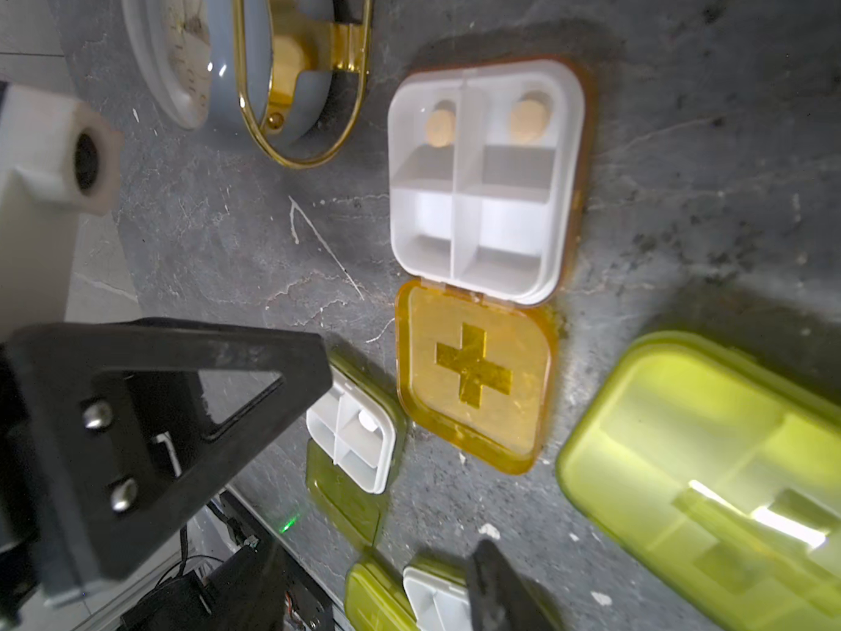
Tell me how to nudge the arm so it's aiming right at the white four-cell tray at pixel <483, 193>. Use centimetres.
3.1 centimetres right, then 6.4 centimetres up.

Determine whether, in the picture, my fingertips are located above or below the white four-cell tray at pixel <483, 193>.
Below.

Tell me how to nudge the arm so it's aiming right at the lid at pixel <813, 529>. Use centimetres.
10.6 centimetres right, then 0.0 centimetres up.

